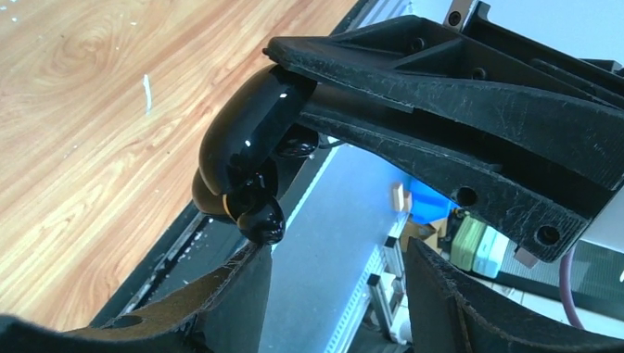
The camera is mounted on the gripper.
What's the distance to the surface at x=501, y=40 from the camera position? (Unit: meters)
The distance between the lens and the surface at x=501, y=40 is 0.163 meters.
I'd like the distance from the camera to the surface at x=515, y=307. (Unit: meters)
The distance from the camera to the surface at x=515, y=307 is 0.081 meters.
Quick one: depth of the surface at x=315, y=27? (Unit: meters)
The depth of the surface at x=315, y=27 is 0.546 meters.
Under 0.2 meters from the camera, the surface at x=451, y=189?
yes
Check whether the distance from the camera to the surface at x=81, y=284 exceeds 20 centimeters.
yes
